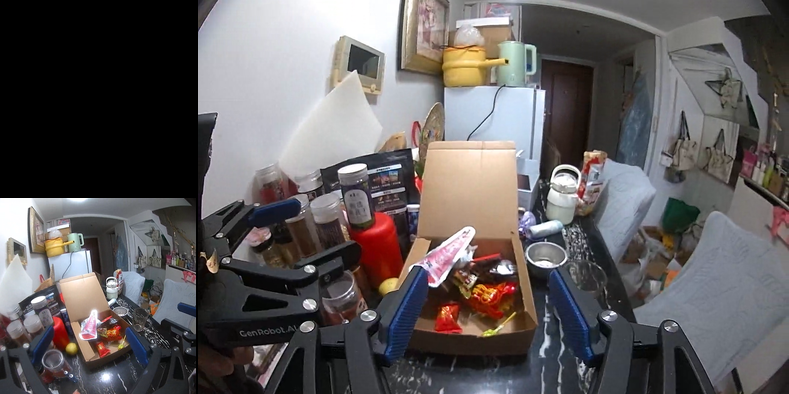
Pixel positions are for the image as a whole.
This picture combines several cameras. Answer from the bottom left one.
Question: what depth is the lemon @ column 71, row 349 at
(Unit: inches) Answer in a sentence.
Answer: The lemon @ column 71, row 349 lies at roughly 13.2 in from the camera.

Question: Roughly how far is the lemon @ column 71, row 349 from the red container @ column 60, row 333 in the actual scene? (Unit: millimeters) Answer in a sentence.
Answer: The estimated distance from the red container @ column 60, row 333 to the lemon @ column 71, row 349 is 83 mm.

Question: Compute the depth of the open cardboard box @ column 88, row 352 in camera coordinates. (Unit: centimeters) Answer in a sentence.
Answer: The z-distance from the camera to the open cardboard box @ column 88, row 352 is 27.9 cm.

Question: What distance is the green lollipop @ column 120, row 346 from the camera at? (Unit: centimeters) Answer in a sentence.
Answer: The green lollipop @ column 120, row 346 lies at roughly 35.5 cm from the camera.

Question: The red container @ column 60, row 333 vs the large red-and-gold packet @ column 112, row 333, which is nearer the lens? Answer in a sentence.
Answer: Of the red container @ column 60, row 333 and the large red-and-gold packet @ column 112, row 333, nearest the camera position is the red container.

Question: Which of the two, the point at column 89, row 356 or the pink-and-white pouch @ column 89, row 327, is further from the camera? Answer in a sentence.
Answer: Of the two, the point at column 89, row 356 and the pink-and-white pouch @ column 89, row 327, the farther is the pink-and-white pouch @ column 89, row 327.

